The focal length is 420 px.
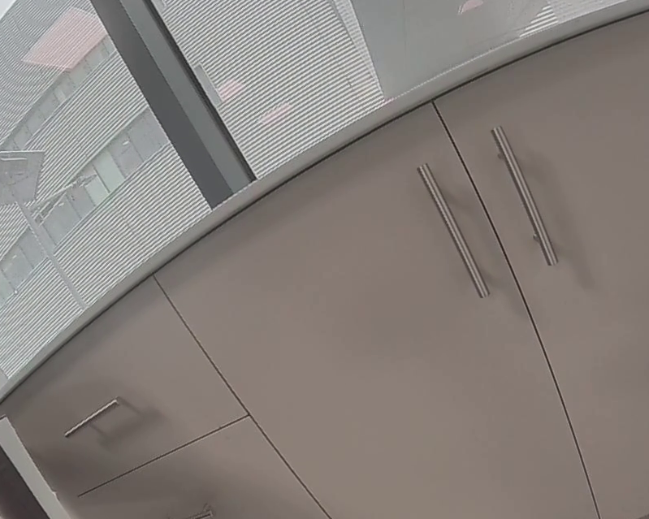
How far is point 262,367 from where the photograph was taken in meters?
0.513

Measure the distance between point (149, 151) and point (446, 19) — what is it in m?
0.722

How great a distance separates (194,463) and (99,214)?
76.1 cm

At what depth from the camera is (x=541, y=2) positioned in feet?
2.704

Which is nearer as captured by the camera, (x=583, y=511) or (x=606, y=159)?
(x=606, y=159)

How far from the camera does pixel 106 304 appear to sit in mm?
516

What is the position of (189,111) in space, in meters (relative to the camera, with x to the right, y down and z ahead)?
(-0.292, -0.328, 0.918)

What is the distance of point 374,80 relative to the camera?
3.036ft

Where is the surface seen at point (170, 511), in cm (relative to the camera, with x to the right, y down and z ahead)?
(-27.3, 40.7, 60.7)

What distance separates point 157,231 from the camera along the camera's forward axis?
3.388 feet

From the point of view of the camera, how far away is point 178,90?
92.0 cm

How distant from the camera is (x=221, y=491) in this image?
57.5 centimetres

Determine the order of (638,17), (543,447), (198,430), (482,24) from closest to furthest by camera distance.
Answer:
1. (638,17)
2. (543,447)
3. (198,430)
4. (482,24)

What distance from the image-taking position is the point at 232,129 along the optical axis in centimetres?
100.3

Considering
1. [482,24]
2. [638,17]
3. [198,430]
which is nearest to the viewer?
[638,17]

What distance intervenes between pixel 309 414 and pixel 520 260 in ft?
1.049

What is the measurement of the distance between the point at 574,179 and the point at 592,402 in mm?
275

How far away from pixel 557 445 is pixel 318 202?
16.90 inches

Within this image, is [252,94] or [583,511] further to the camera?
[252,94]

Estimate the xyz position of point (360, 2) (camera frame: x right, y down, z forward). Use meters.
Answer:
(0.067, -0.573, 0.896)

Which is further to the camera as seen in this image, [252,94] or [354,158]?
[252,94]

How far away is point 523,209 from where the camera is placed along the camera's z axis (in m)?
0.421

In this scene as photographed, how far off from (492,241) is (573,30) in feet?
0.765
